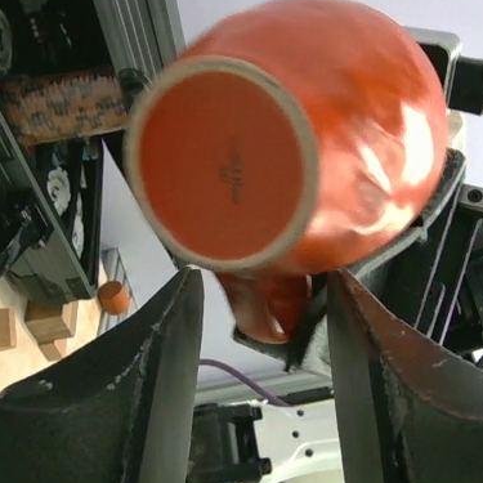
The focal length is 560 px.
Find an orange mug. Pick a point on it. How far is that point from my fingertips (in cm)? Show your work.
Where the fingertips would meet: pixel (264, 282), depth ≈ 14.9 cm
Orange mug: pixel (287, 133), depth ≈ 10.1 cm
Forward = object depth − fingertip depth = 10.1 − 14.9 = -4.8 cm
Right of the fingertips ≈ 0.4 cm
Down from the fingertips ≈ -3.3 cm
Distance = √(forward² + right² + down²) = √((-4.8)² + 0.4² + (-3.3)²) = 5.8 cm
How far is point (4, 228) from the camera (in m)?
0.333
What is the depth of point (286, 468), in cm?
48.0
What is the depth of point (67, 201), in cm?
41.2
